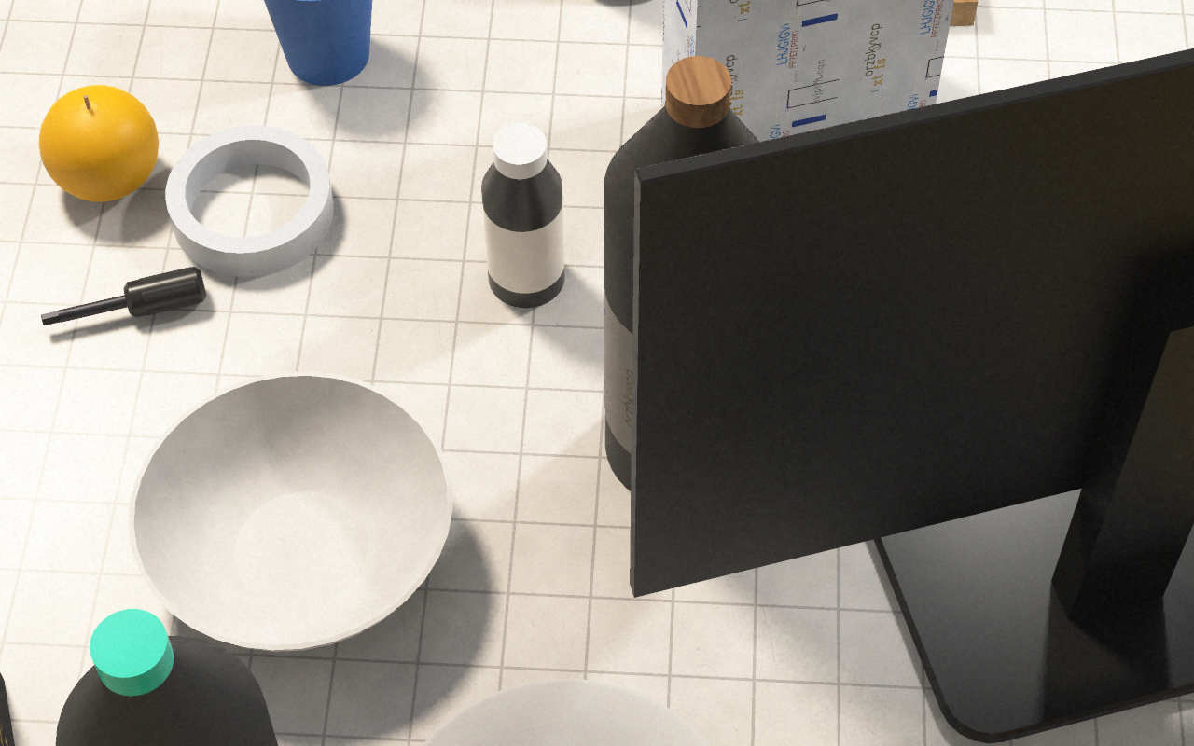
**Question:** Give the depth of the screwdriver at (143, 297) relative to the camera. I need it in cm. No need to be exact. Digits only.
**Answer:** 133

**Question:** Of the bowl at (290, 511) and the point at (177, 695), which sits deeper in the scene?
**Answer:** bowl at (290, 511)

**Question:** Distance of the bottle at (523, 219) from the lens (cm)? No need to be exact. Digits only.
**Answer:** 128

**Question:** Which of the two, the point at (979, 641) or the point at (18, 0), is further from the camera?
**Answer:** point at (18, 0)

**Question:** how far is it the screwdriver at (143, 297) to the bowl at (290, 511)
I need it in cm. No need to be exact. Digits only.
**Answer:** 17

